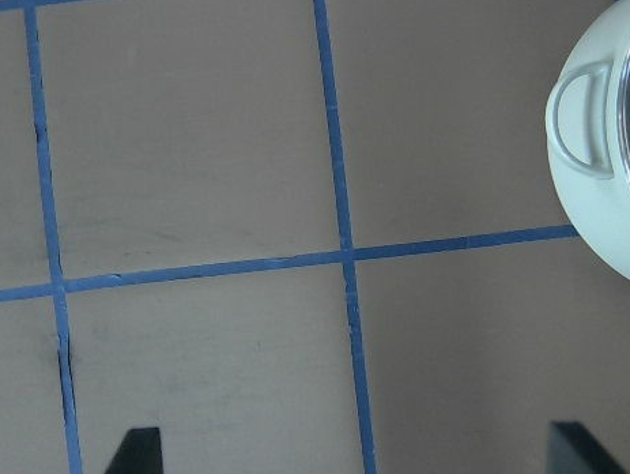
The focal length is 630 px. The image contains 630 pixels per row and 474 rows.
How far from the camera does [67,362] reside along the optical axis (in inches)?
20.40

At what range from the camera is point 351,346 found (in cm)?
51.4

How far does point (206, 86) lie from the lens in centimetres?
50.9

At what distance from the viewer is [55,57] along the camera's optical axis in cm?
51.0

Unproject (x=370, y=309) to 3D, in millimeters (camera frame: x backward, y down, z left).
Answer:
(-513, 59, -45)

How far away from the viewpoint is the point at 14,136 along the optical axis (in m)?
0.51

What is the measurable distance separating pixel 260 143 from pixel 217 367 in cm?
18.5

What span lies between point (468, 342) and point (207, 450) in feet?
0.75

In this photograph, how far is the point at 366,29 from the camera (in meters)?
0.51

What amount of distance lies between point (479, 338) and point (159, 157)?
0.977 feet

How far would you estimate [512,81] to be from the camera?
1.657ft

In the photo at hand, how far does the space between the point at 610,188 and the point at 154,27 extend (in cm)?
36.4

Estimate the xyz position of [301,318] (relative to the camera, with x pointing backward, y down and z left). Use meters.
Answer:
(-0.514, 0.066, 0.011)

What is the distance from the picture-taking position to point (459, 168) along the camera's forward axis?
50.8 centimetres

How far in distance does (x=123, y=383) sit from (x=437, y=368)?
25.6 cm

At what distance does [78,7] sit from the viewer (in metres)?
0.51

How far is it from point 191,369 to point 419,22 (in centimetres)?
33.8

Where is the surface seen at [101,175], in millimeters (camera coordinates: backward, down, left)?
(-513, -51, 176)
